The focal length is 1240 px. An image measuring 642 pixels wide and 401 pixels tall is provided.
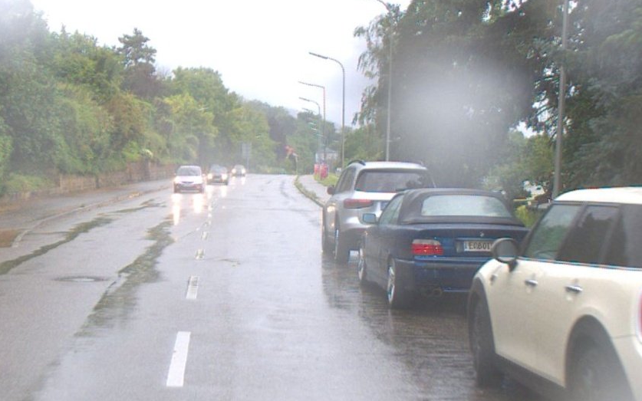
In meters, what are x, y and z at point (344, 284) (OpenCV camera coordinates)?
(0.31, 1.08, 16.84)

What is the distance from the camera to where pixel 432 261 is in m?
13.5

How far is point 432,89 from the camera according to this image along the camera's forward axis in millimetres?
70128

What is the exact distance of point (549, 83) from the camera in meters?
30.9

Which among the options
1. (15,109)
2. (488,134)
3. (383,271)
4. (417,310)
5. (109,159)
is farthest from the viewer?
(109,159)

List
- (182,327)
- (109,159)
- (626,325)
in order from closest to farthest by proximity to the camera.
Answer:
(626,325) → (182,327) → (109,159)

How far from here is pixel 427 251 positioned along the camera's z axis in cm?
1349

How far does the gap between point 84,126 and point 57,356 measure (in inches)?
2030

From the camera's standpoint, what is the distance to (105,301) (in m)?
14.3

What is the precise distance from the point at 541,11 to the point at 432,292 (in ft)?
57.6

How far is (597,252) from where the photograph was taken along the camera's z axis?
648 centimetres

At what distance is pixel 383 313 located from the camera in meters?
13.5

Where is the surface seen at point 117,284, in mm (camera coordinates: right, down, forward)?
(-2680, 1060, 16220)

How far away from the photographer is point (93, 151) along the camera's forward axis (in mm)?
66884

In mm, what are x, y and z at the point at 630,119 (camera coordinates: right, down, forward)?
(4665, -1163, 19148)

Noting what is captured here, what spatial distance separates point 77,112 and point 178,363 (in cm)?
5106

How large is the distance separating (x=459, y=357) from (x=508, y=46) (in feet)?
59.7

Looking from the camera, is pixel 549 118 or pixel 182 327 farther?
pixel 549 118

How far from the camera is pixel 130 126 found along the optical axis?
2909 inches

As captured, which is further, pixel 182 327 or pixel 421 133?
pixel 421 133

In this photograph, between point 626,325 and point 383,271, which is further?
point 383,271

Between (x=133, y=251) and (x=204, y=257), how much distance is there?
1.68 meters

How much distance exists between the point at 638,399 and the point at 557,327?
1120 mm
